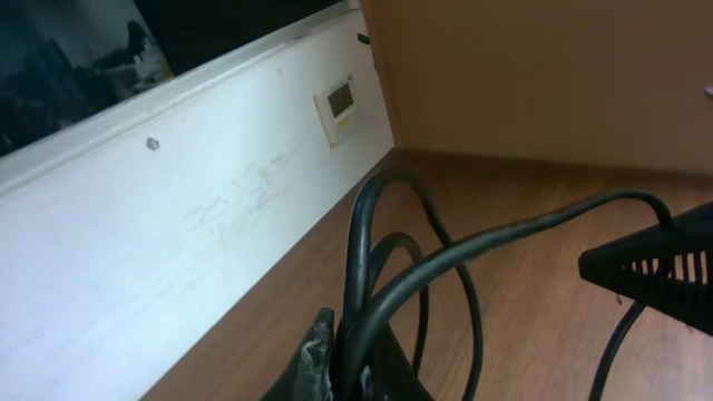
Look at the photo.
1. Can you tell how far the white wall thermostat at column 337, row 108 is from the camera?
About 32 inches from the camera.
